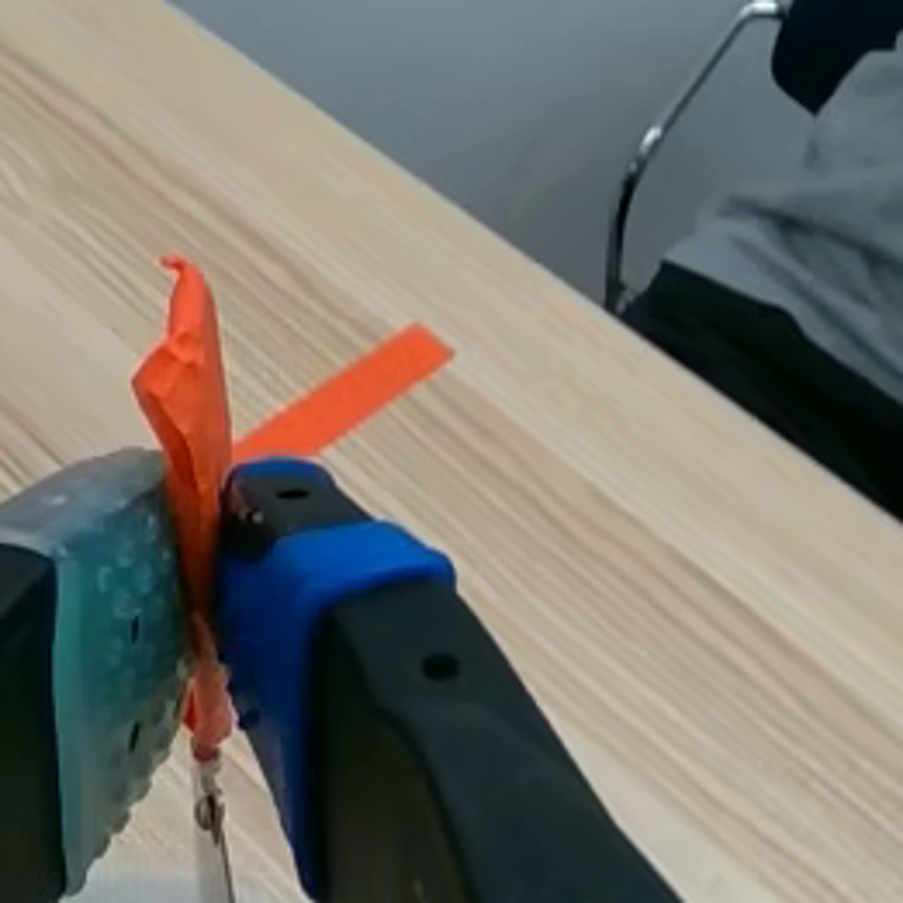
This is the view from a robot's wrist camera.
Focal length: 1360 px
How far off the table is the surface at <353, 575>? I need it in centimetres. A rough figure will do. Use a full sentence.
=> Relative to the table, the height of the surface at <353, 575> is 25 cm.
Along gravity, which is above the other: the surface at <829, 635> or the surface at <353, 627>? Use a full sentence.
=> The one that's higher is the surface at <353, 627>.
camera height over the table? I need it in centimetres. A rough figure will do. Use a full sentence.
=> The camera is 33 cm above the table.
